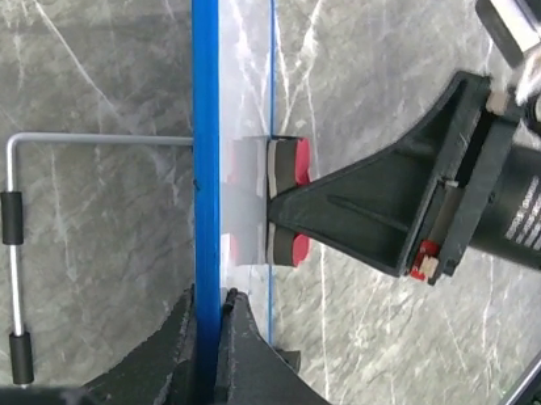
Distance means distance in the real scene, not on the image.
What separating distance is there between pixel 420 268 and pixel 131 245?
0.16 metres

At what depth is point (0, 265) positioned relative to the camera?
0.25 metres

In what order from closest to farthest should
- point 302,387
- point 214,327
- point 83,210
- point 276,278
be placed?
point 302,387 → point 214,327 → point 83,210 → point 276,278

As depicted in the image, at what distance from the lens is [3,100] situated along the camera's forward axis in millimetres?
246

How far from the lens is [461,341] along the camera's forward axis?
50.5cm

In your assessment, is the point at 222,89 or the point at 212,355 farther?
the point at 222,89

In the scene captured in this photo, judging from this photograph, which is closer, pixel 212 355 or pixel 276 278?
pixel 212 355

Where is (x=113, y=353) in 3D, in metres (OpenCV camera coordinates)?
(-0.091, 0.088, 0.287)

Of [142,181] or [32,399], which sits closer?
[32,399]

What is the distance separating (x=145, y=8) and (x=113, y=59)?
35 mm

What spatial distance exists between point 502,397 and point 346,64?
0.41 meters

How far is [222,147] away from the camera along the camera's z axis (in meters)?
0.12

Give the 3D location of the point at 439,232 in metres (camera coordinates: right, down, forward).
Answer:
(0.080, 0.015, 0.250)

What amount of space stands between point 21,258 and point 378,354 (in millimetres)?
298

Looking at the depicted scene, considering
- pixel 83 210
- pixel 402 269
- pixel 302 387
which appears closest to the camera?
pixel 302 387

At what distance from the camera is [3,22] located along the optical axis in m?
0.24

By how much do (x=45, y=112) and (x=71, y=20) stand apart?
0.05m

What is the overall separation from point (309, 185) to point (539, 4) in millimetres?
133

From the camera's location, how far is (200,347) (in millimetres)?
96

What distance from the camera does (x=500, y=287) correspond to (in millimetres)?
540

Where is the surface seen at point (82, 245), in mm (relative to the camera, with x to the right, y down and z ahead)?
(-103, 24, 274)

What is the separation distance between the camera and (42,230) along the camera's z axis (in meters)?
0.26

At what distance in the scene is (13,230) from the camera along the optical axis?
24.8cm
